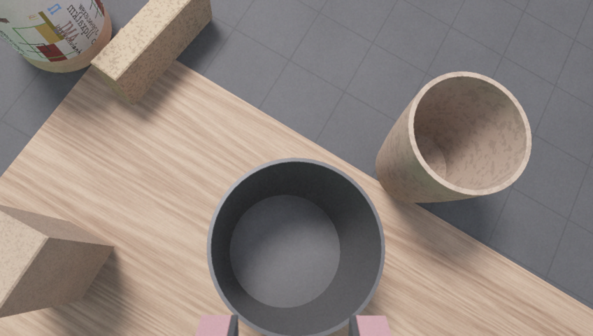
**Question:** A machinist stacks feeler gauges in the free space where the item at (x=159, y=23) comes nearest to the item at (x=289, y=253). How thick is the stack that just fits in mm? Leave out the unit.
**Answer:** 91

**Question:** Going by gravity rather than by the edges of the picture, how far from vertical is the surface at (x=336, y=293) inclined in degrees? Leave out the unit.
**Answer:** 8

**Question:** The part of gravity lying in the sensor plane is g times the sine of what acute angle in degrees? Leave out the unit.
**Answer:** 14

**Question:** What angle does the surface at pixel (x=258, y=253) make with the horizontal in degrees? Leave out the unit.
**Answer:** 0

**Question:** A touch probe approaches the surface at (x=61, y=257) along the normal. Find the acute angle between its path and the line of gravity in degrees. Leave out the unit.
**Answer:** 90

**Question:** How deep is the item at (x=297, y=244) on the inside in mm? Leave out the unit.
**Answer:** 66

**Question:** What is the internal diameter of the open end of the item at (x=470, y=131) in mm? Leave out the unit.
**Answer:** 57

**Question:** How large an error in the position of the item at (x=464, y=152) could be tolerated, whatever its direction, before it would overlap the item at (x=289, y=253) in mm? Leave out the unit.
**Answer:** 26

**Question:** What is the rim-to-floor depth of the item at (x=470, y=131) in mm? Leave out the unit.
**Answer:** 72

